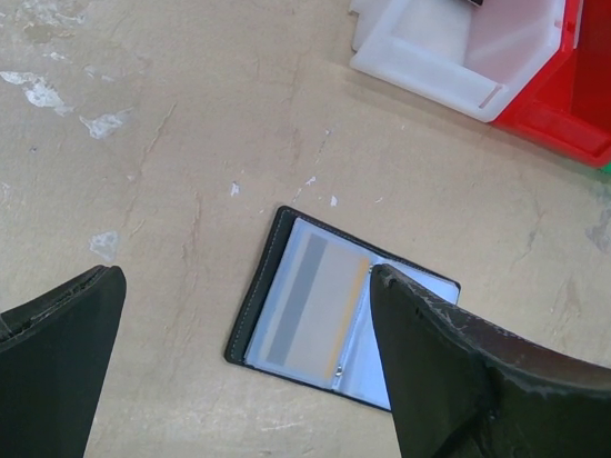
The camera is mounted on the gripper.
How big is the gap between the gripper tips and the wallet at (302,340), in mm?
175 mm
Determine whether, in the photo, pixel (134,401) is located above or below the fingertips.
below
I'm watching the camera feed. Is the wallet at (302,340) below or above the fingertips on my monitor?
below
